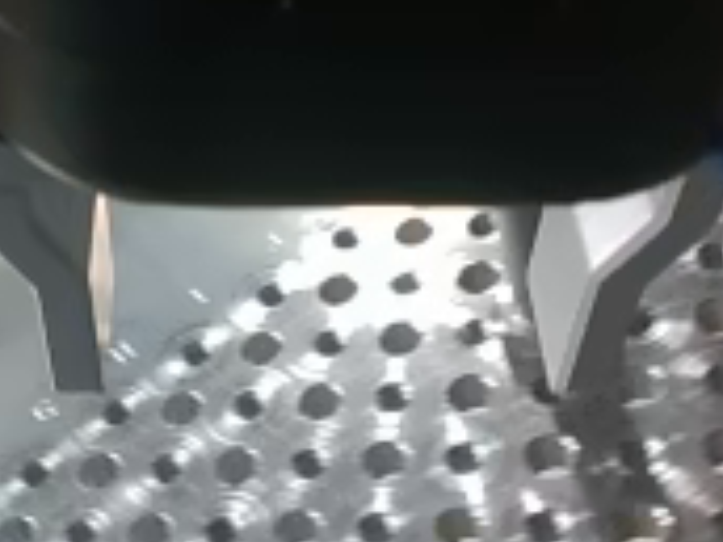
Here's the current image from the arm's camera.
Let me know the depth of the surface at [212, 531].
Answer:
around 0.226 m
Guess how far the surface at [283, 296] is from the lens.
Answer:
around 0.260 m
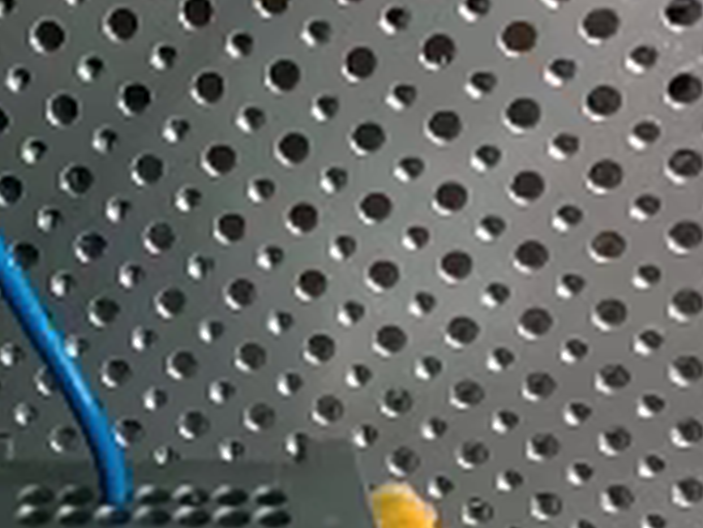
Let me know the depth of the surface at [23, 384].
Answer:
around 0.372 m
Guess how far the surface at [173, 371] is from the lens.
Answer:
around 0.376 m
